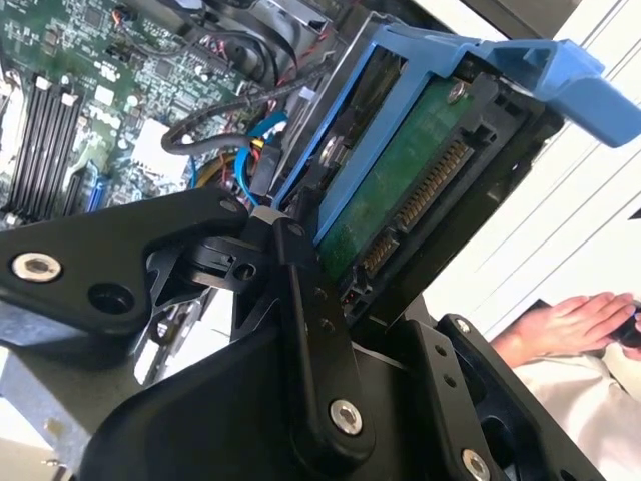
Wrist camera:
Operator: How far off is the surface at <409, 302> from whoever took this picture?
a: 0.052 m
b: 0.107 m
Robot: b
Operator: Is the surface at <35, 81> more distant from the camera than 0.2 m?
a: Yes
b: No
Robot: a
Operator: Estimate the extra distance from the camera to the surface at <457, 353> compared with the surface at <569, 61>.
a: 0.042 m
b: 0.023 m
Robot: a
